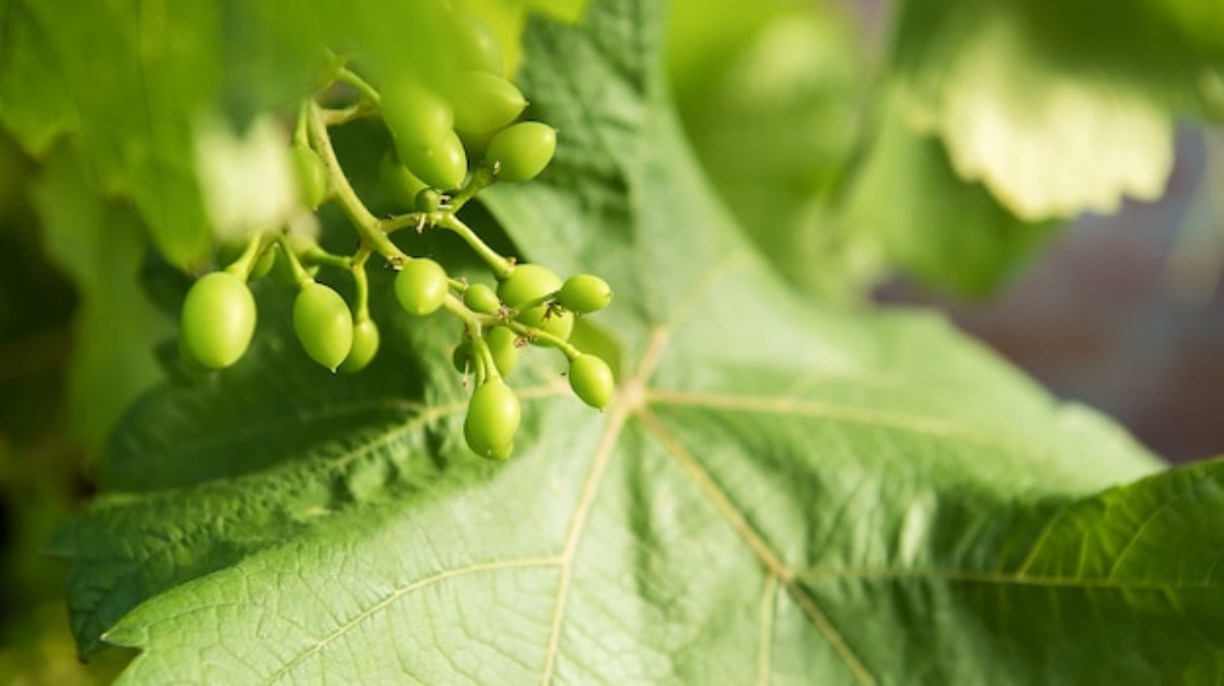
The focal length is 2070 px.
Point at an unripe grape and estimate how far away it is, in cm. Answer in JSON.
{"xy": [218, 319], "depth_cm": 20.0}
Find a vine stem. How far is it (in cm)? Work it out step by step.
Position in the image: (347, 192)
Opposite edges: (309, 106), (395, 262)
Size in pixels = sqrt((395 - 309)**2 + (262 - 106)**2) = 178 px
Real size ~ 1.9 cm
Depth = focal length * real size / size in pixels = 2070 * 1.9 / 178 = 22.1 cm
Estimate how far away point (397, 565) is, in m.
0.241
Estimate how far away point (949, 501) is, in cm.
28.2
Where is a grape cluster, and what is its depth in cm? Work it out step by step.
Position in the image: (438, 186)
Opposite edges: (184, 311), (548, 163)
Size in pixels = sqrt((548 - 184)**2 + (311 - 163)**2) = 393 px
Real size ~ 4.0 cm
Depth = focal length * real size / size in pixels = 2070 * 4.0 / 393 = 21.1 cm
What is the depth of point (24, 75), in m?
0.210
